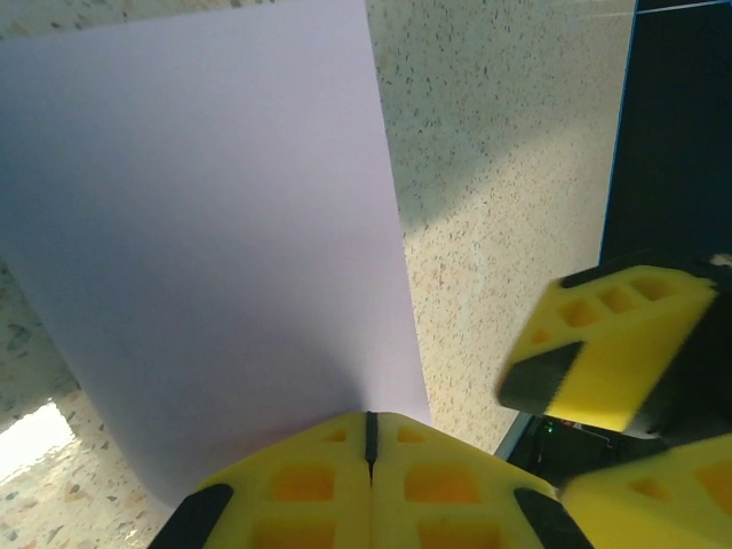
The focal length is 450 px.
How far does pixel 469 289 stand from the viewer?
0.845ft

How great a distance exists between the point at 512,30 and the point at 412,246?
0.139 metres

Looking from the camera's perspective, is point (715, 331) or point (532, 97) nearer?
point (715, 331)

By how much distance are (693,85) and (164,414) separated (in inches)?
26.19

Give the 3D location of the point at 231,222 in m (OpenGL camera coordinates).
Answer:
(-0.032, 0.012, -0.105)

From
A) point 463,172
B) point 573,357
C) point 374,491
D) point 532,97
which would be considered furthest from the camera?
point 532,97

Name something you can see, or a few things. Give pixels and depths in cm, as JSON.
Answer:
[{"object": "paper", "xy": [217, 229], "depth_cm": 10.2}, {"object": "desk", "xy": [502, 137], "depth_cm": 25.3}]

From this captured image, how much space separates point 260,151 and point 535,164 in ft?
0.826

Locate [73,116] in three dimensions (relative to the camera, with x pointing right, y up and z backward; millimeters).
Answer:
(-53, 29, -80)

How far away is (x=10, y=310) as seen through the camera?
0.082 meters

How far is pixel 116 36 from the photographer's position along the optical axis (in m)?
0.086

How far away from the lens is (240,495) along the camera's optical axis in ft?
0.197

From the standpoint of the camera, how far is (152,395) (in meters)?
0.101

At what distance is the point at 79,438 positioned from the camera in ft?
0.317

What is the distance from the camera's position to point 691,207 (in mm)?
573

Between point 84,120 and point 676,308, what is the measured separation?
0.478 ft

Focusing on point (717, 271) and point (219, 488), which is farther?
point (717, 271)

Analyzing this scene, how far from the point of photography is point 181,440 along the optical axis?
0.355ft
